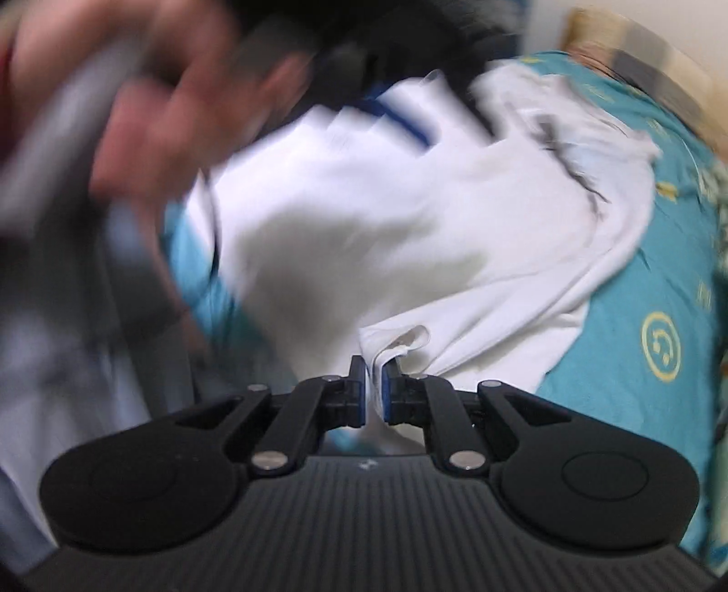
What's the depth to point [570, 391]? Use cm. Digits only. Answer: 21.8
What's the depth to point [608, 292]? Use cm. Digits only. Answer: 26.9
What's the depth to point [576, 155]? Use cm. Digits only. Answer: 36.5
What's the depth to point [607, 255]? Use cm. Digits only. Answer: 26.4
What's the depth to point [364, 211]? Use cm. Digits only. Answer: 30.2
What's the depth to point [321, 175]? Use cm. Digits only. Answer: 32.9
